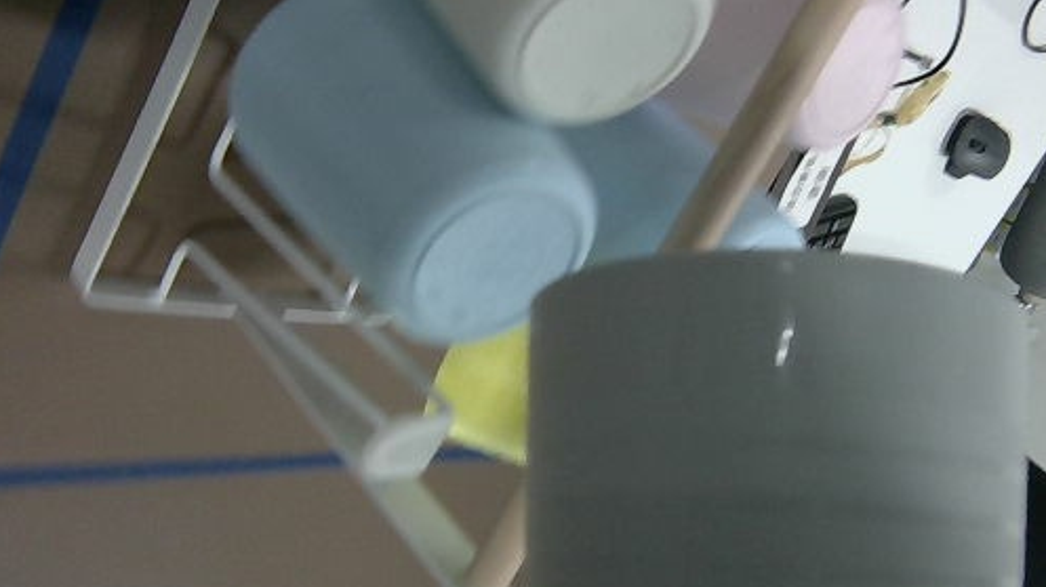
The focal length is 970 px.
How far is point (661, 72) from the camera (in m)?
0.239
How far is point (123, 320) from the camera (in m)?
0.358
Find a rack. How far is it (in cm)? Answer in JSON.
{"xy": [161, 211], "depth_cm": 34.4}
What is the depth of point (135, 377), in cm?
37.4
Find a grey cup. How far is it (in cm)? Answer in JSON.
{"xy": [773, 503], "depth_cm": 10.4}
